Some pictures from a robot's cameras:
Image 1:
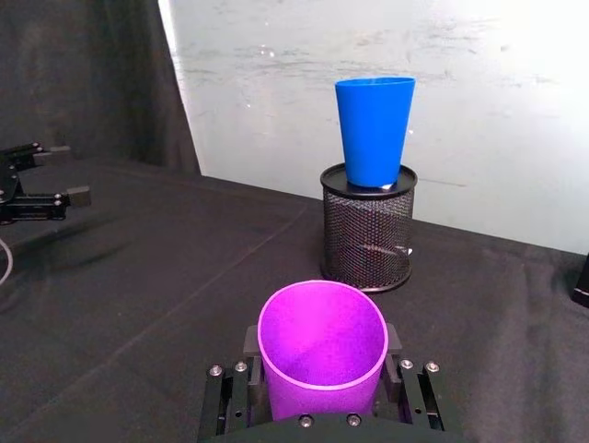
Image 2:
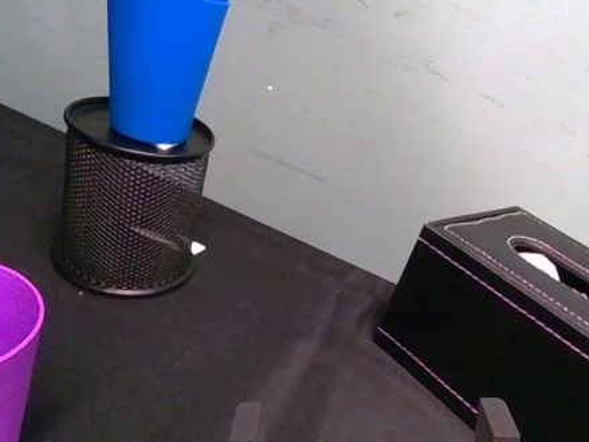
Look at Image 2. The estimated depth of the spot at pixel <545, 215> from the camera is 61.4 centimetres.
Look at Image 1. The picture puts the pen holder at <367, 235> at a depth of 30.5 centimetres.
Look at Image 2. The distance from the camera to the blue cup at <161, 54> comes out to 27.7 centimetres.
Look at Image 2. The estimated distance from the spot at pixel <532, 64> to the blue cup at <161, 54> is 44.8 centimetres.
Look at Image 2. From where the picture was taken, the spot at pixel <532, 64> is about 57.0 centimetres away.
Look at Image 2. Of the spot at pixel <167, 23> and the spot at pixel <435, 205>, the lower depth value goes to the spot at pixel <167, 23>.
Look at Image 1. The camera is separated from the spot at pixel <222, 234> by 44.8 centimetres.
